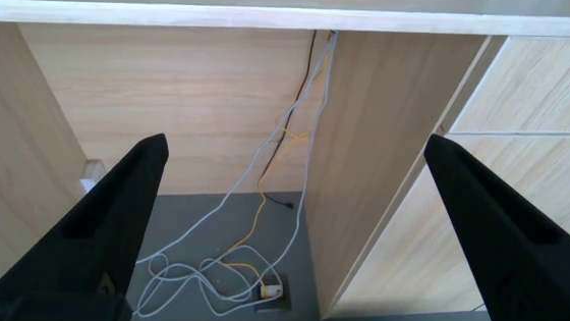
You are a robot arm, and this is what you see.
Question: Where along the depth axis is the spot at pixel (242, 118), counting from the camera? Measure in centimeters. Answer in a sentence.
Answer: Along the camera's viewing axis, the spot at pixel (242, 118) is 100.6 centimeters out.

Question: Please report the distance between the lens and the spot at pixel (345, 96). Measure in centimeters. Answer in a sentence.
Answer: From the viewpoint of this photo, the spot at pixel (345, 96) is 77.1 centimeters away.

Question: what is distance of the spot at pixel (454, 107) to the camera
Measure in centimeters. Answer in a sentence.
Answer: The spot at pixel (454, 107) appears at a camera distance of 37.8 centimeters.

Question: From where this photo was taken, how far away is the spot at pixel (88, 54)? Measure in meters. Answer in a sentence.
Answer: From where the picture was taken, the spot at pixel (88, 54) is about 0.813 meters away.

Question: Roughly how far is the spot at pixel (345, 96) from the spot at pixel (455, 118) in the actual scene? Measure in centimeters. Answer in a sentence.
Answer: A string stretched from the spot at pixel (345, 96) to the spot at pixel (455, 118) would measure 40.4 centimeters.

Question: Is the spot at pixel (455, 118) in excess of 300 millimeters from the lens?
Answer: yes

